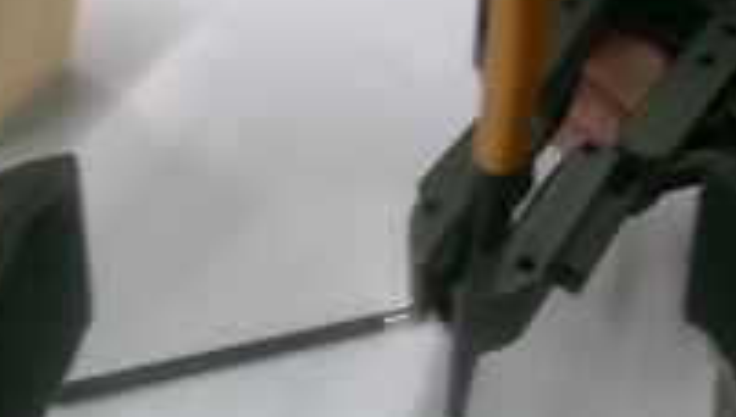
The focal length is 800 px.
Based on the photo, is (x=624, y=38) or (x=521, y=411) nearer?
(x=624, y=38)

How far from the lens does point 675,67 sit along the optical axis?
16.1 cm

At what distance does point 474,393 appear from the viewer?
283 mm

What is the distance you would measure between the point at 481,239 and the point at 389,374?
0.15 m

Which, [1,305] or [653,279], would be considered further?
[653,279]

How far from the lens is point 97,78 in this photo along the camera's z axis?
0.32m

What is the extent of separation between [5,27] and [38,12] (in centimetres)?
1.6

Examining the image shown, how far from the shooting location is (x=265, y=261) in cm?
28.9

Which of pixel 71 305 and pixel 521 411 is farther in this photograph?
pixel 521 411

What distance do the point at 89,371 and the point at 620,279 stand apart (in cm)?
21.7

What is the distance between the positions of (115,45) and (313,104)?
0.09 metres

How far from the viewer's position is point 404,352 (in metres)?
0.28

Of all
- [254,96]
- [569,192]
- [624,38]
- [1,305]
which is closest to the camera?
[1,305]

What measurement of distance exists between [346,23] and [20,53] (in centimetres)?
17.8

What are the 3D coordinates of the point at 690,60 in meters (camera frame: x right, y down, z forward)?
(0.065, -0.030, 0.163)

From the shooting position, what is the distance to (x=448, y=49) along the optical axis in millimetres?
417

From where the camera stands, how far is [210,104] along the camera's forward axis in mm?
333

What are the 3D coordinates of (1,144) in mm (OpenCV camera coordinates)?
(-136, -24, 284)

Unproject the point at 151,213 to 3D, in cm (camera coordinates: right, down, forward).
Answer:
(-7.9, 0.2, 28.6)

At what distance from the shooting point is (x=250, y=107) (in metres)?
0.34

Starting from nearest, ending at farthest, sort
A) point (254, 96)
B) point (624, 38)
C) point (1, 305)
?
point (1, 305), point (624, 38), point (254, 96)

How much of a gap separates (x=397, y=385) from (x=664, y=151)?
150mm

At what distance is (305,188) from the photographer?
1.047 feet
